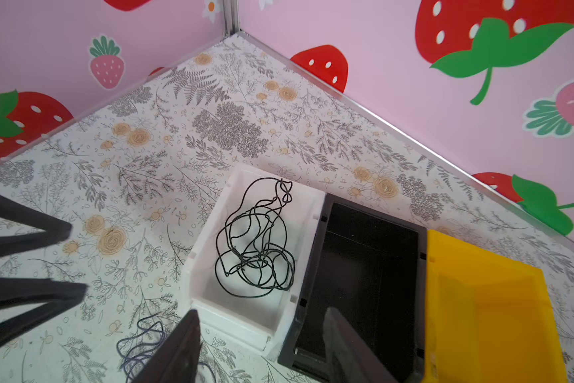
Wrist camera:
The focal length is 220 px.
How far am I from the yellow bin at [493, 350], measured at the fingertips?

328mm.

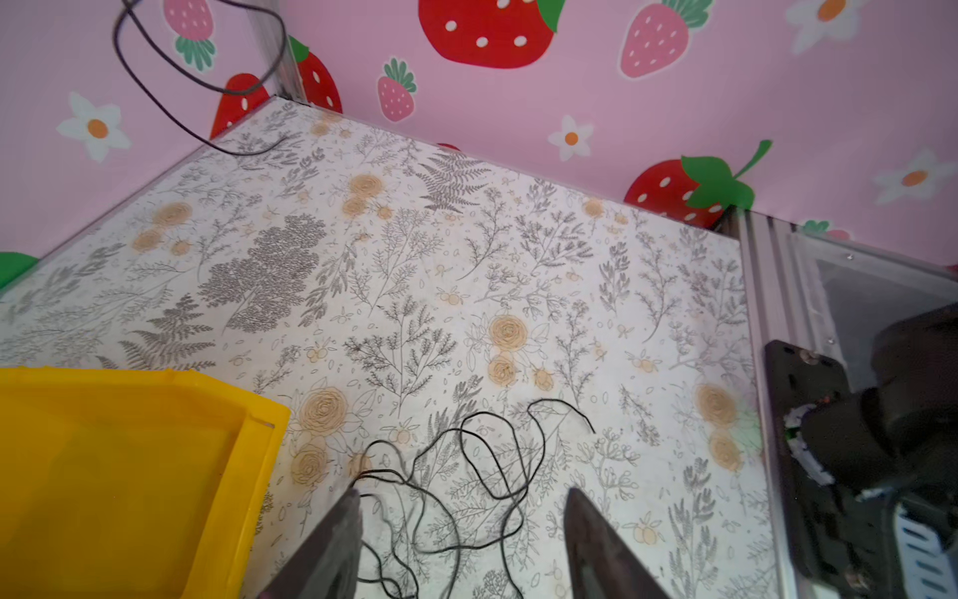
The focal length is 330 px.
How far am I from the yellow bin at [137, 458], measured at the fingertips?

301mm.

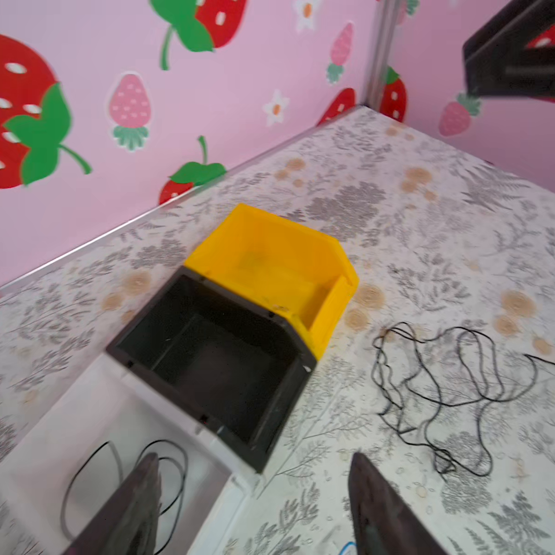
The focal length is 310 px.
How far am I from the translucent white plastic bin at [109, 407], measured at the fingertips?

286mm.

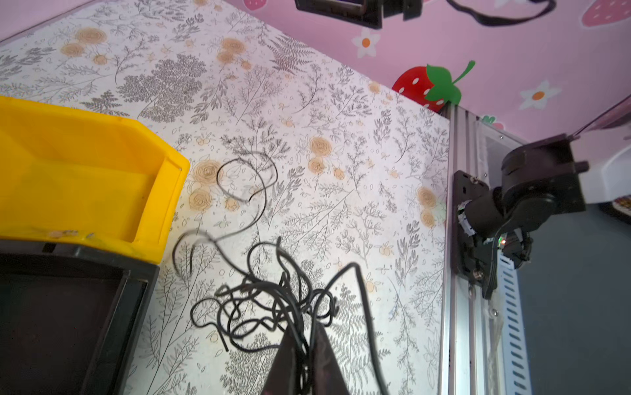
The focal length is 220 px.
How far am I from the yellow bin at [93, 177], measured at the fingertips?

317mm.

